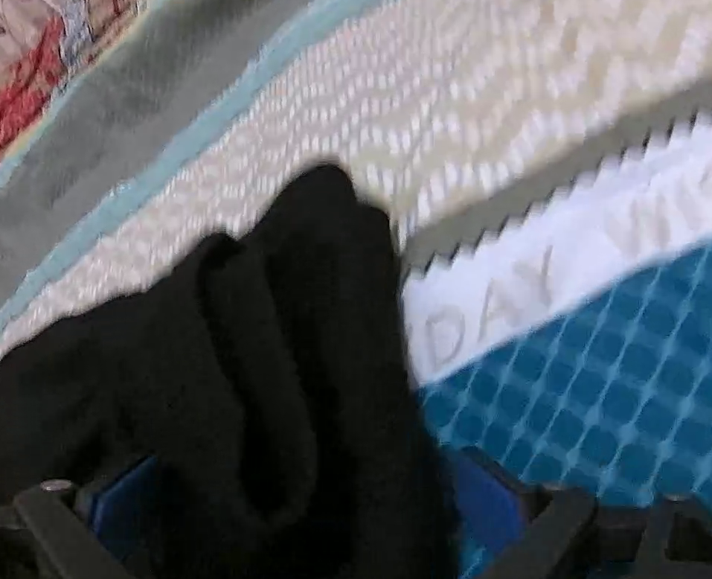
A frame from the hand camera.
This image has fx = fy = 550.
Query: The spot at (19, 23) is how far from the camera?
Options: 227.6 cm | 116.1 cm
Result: 116.1 cm
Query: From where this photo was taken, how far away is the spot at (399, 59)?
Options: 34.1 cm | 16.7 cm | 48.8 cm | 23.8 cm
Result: 34.1 cm
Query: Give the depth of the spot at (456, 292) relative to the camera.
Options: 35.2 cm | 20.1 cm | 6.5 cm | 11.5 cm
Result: 20.1 cm
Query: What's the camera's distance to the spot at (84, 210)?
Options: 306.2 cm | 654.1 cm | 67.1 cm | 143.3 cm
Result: 67.1 cm
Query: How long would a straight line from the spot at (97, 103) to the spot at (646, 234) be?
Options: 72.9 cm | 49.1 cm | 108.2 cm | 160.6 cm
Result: 72.9 cm
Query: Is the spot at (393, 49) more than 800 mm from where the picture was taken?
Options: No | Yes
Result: No
